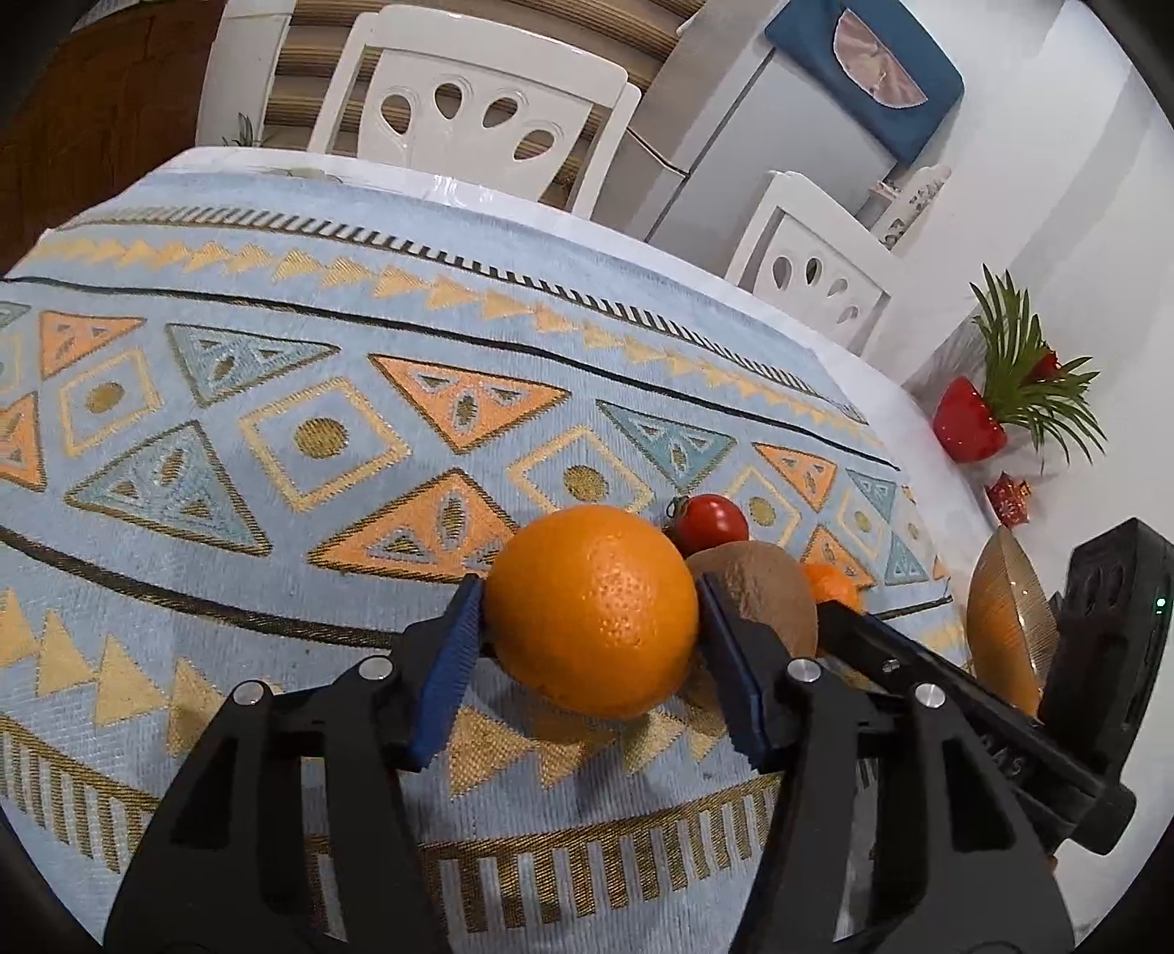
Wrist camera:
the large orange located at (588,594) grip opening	5cm.
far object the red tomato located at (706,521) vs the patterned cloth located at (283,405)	The red tomato.
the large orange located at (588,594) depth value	9cm.
